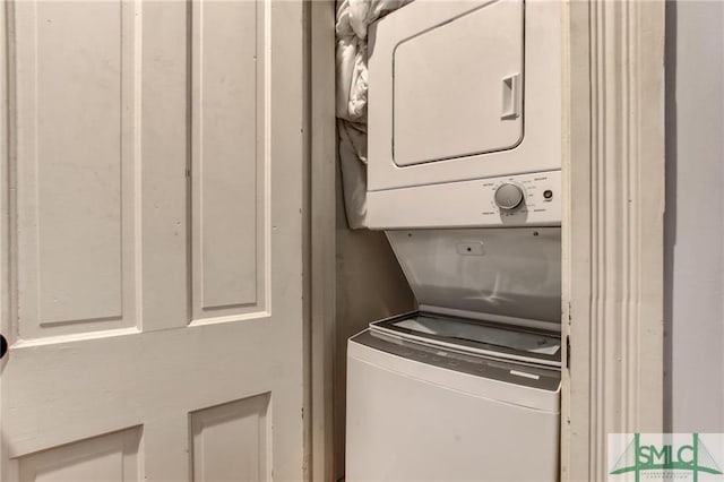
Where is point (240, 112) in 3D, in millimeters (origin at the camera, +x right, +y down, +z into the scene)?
(-351, -371, 1059)

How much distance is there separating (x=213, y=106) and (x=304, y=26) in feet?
1.46

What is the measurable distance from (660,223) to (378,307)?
1.17 metres

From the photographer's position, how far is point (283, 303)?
44.8 inches

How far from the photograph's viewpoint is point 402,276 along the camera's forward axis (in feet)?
5.28

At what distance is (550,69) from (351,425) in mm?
1090

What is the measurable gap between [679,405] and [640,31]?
426 mm

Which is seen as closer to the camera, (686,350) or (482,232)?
(686,350)

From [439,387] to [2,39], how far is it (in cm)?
120

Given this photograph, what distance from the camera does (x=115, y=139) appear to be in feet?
2.85

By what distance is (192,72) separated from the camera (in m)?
0.97

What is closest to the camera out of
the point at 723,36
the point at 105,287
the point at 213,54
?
the point at 723,36

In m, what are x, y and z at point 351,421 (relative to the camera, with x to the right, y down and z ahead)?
(-0.03, 0.55, 1.11)

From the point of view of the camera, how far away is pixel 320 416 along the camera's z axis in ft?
4.07

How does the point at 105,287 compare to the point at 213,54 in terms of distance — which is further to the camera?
the point at 213,54

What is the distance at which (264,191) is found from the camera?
3.63 feet

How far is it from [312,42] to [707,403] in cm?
129

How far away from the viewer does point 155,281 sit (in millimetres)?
907

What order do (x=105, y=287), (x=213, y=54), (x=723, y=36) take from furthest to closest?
(x=213, y=54) → (x=105, y=287) → (x=723, y=36)

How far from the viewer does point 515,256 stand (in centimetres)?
100

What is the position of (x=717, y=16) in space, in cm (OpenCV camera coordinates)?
(38, -24, 39)

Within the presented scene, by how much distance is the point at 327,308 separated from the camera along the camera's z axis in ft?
4.16

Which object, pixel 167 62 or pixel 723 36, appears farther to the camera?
pixel 167 62
